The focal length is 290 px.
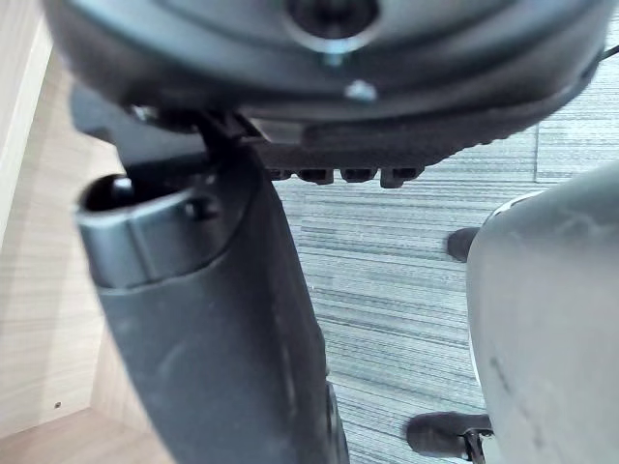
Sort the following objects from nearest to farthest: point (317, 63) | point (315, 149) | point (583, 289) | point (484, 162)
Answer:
point (317, 63)
point (315, 149)
point (583, 289)
point (484, 162)

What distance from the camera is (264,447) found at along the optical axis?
0.191 ft

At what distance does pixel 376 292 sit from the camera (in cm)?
59.5

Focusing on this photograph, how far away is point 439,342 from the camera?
543mm

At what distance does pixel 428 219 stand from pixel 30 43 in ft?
2.077

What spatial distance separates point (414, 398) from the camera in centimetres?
55.0

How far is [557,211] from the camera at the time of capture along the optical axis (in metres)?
0.113

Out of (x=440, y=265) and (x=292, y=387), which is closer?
(x=292, y=387)

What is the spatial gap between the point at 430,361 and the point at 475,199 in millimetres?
311

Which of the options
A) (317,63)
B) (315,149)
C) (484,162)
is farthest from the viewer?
(484,162)

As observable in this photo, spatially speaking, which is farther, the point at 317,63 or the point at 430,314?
the point at 430,314

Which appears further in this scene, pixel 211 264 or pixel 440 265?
pixel 440 265

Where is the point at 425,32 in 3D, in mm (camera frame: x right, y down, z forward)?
(15, -28, 40)

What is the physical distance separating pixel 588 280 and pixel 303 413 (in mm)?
98

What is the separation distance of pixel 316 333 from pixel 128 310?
0.045 meters

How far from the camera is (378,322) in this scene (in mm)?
587

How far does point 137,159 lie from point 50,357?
788 mm

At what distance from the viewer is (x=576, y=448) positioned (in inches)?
3.23

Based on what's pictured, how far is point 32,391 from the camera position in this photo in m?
0.557

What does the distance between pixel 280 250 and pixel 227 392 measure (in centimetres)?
2.8

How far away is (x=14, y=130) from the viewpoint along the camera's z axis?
323 millimetres

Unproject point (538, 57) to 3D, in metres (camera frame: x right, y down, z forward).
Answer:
(0.034, -0.027, 0.044)

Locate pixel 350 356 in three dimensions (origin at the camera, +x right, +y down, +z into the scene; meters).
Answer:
(0.071, 0.247, 0.602)
